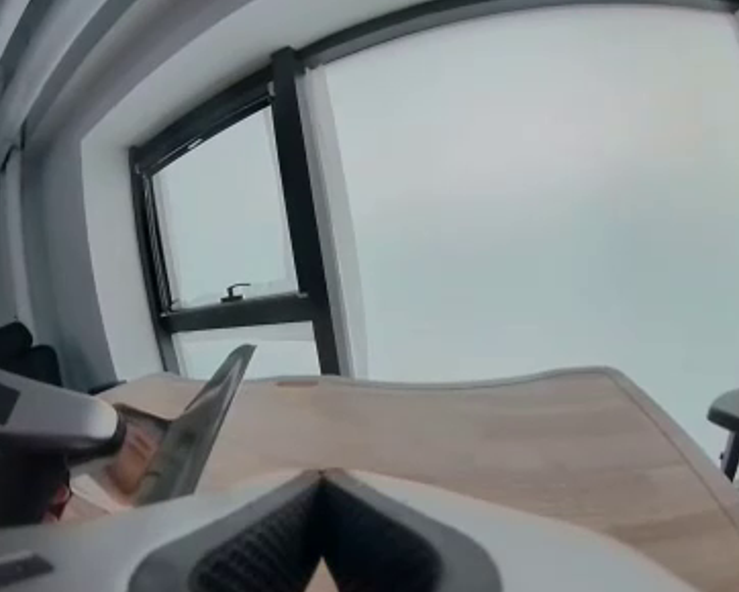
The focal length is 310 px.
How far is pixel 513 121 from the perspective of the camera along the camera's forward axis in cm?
84.0

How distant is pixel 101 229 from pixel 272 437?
1.282m

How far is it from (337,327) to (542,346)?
645 mm

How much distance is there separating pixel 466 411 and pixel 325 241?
0.691 meters

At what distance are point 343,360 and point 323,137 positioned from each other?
2.548ft

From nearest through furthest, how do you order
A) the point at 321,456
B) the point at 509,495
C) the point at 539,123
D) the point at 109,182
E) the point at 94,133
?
the point at 509,495 < the point at 321,456 < the point at 539,123 < the point at 94,133 < the point at 109,182

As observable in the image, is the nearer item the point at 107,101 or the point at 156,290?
the point at 107,101

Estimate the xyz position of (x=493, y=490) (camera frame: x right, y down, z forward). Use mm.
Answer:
(142, 210, 299)

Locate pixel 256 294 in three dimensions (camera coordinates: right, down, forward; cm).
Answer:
(-45.2, -0.7, 117.7)

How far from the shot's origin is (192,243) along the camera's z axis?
49.02 inches

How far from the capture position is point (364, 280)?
3.433 feet

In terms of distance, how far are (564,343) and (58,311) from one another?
2299mm

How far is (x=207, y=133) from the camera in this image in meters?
1.084

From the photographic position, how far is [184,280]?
4.241ft

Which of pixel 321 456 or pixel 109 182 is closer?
pixel 321 456

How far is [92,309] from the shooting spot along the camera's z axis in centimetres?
102.9

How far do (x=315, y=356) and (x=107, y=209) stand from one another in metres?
1.162

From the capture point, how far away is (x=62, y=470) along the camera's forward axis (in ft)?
0.312

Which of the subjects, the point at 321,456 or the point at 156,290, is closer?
the point at 321,456

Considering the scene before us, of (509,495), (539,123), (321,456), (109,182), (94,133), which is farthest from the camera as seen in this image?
(109,182)

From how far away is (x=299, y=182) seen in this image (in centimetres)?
96.0

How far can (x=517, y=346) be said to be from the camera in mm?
922

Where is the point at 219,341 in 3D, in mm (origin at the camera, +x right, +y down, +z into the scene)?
(-661, 202, 1248)
